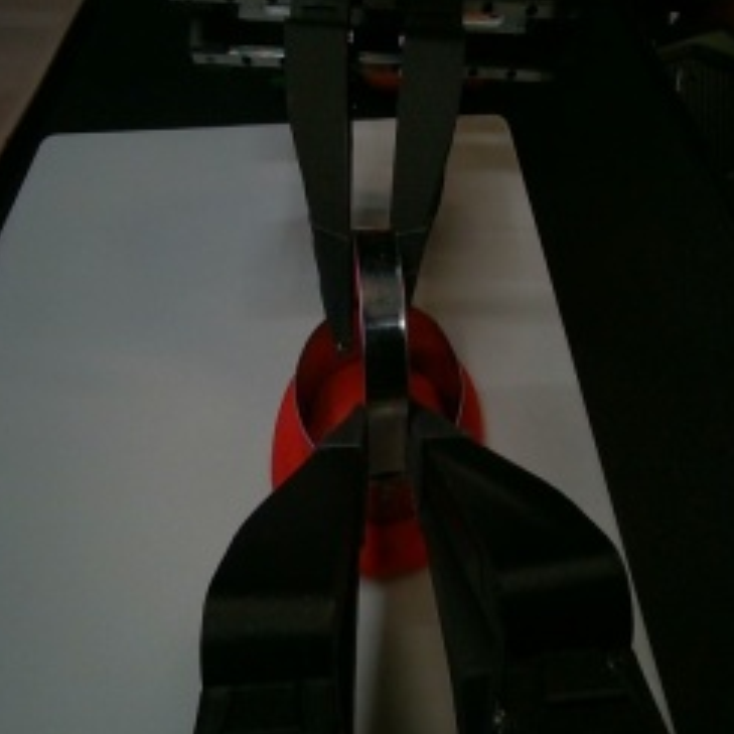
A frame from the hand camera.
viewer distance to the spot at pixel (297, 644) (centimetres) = 6.9
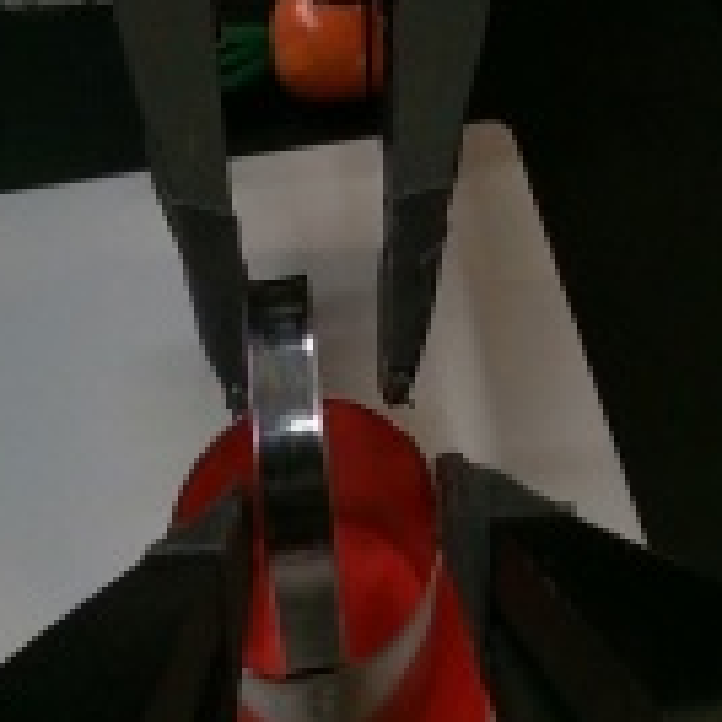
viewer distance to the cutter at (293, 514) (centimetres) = 13.2
